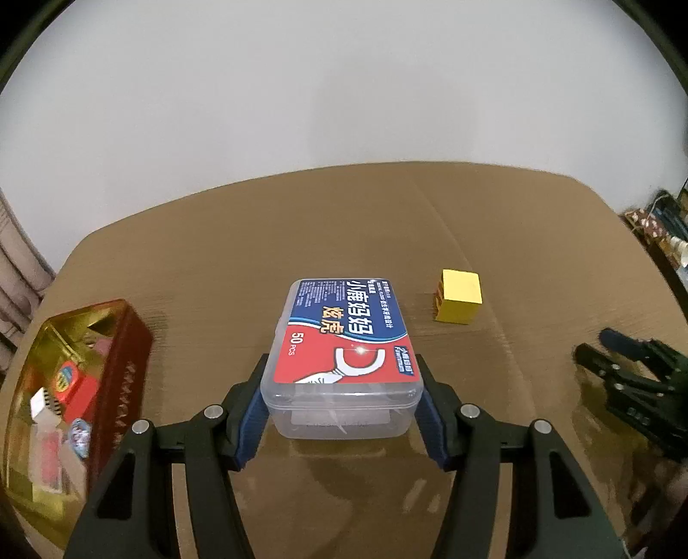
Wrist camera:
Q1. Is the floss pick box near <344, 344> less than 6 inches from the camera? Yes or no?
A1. Yes

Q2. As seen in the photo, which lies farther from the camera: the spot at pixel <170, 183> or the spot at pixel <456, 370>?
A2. The spot at pixel <170, 183>

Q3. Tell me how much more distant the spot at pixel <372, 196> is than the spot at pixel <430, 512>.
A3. 9.1 inches

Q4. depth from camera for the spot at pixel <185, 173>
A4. 16.5 inches

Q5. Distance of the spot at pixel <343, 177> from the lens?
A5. 15.8 inches

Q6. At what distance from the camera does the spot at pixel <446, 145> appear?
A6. 16.8 inches

